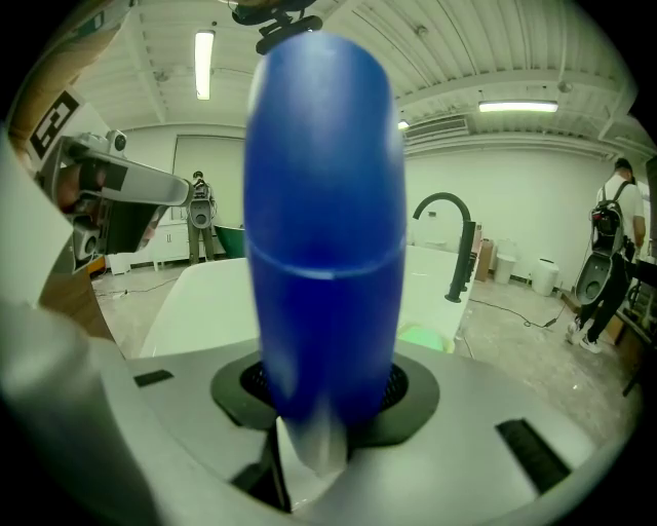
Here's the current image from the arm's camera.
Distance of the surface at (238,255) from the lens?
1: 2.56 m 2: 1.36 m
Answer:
1
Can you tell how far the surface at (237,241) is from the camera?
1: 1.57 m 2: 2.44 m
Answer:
2
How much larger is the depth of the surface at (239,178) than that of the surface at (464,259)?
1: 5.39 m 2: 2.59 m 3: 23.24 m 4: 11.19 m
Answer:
2
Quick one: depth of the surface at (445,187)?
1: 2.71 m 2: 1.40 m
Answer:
1
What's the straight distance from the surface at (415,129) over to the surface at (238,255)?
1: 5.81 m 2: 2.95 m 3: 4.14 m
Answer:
3
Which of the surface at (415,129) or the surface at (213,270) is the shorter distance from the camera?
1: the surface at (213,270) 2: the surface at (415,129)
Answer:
1
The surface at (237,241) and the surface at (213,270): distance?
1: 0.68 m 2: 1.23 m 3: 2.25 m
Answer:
3
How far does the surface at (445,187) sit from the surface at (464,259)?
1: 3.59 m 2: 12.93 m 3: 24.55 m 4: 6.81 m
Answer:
1
